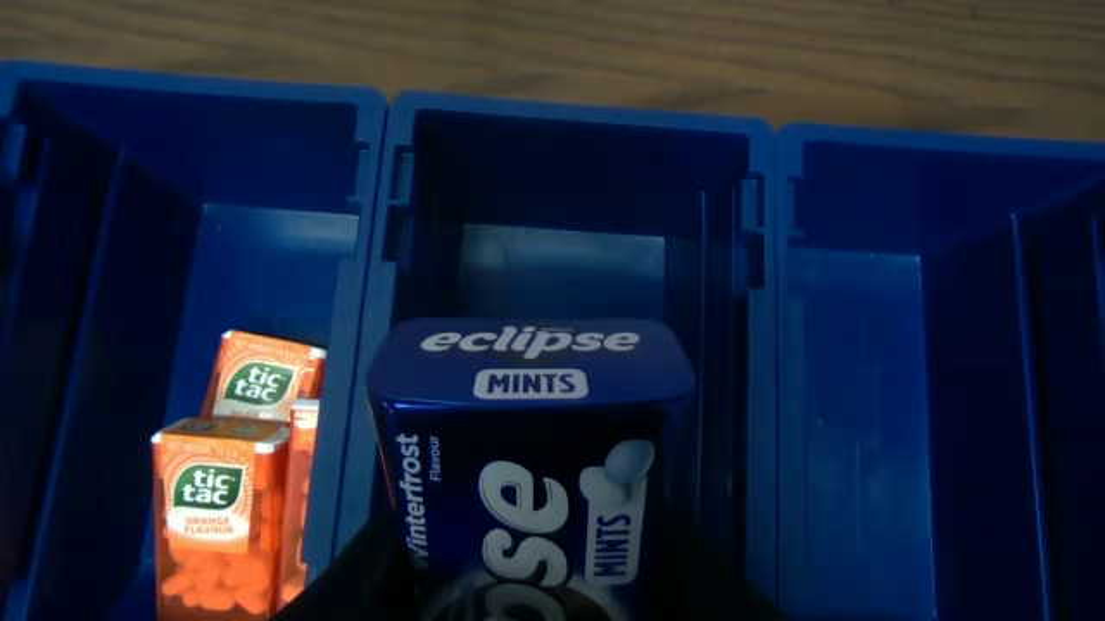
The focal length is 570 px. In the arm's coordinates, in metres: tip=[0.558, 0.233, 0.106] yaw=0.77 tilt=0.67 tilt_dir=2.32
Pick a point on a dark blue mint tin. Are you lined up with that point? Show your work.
Dark blue mint tin: pixel (525, 451)
Going straight down, the gripper lands at: (551, 489)
Error right in the image ≈ -0.004 m
Error up in the image ≈ 0.009 m
Image right, in the arm's axes = (cos(yaw), sin(yaw)) = (cos(0.77), sin(0.77)) = (0.718, 0.696)
Image up, in the arm's axes = (-sin(yaw), cos(yaw)) = (-0.696, 0.718)
Move = error right · image right + error up · image up = -0.004 · (0.718, 0.696) + 0.009 · (-0.696, 0.718) = (-0.009, 0.004) m
New position = tip + move = (0.558, 0.233) + (-0.009, 0.004) = (0.549, 0.237) m
Length of the move = √((-0.009)² + 0.004²) = 0.010 m
Lined up (within 0.02 m)? 0.010 < 0.02, so yes
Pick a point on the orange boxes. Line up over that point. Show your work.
Orange boxes: pixel (233, 466)
Going straight down, the gripper lands at: (551, 489)
Error right in the image ≈ -0.093 m
Error up in the image ≈ -0.004 m
Image right, in the arm's axes = (cos(yaw), sin(yaw)) = (cos(0.77), sin(0.77)) = (0.718, 0.696)
Image up, in the arm's axes = (-sin(yaw), cos(yaw)) = (-0.696, 0.718)
Move = error right · image right + error up · image up = -0.093 · (0.718, 0.696) + (-0.004) · (-0.696, 0.718) = (-0.064, -0.068) m
New position = tip + move = (0.558, 0.233) + (-0.064, -0.068) = (0.494, 0.165) m
Length of the move = √((-0.064)² + (-0.068)²) = 0.093 m
Lined up before moving (within 0.02 m)? 0.093 ≥ 0.02, so no
